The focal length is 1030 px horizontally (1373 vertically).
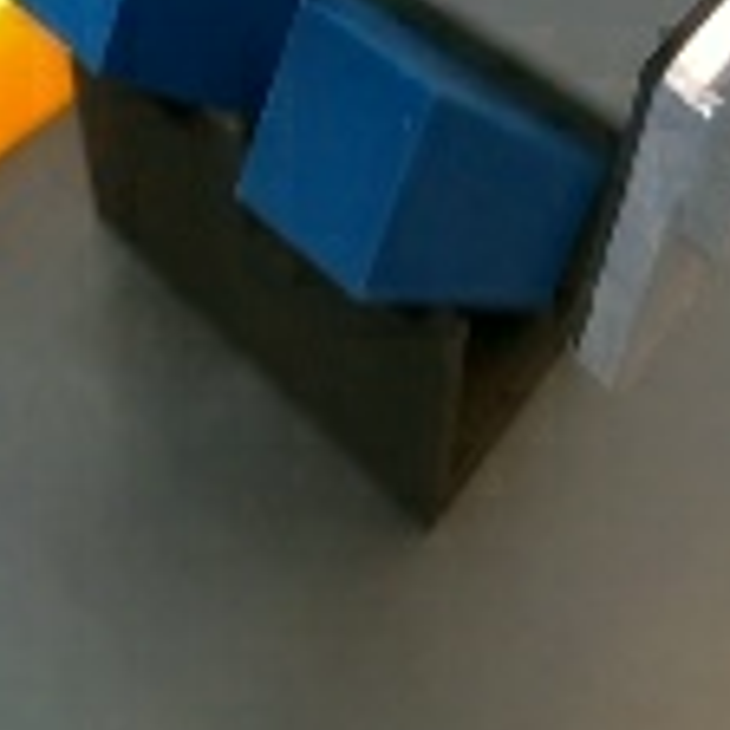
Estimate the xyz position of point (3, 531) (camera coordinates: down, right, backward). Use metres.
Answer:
(0.029, -0.083, -0.233)

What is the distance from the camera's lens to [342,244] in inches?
7.00

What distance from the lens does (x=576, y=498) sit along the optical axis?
0.802 feet

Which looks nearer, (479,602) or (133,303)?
(479,602)

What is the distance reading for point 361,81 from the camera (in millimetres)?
174

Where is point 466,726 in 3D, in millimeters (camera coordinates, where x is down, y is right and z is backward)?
(56, 21, -216)

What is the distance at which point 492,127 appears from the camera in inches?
7.58

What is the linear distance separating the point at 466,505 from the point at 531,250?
1.85 inches

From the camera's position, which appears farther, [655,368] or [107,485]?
[655,368]

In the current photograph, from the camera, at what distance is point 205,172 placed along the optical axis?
233 mm

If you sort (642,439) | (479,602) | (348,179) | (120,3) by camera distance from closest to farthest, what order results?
(348,179) → (120,3) → (479,602) → (642,439)

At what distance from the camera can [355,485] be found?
0.800 feet

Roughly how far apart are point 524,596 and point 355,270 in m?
0.083

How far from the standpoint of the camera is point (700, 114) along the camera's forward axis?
4.35 inches

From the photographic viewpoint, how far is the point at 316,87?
179 millimetres

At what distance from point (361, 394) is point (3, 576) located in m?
0.086

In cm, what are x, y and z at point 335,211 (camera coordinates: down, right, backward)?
(-2.0, -0.5, -17.8)

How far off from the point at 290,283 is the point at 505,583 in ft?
0.229

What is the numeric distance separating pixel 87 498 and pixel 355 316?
7.3 centimetres

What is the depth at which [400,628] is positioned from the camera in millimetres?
226

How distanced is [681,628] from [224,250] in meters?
0.122

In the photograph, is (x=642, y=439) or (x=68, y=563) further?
(x=642, y=439)

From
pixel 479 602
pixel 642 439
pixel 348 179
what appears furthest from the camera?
pixel 642 439
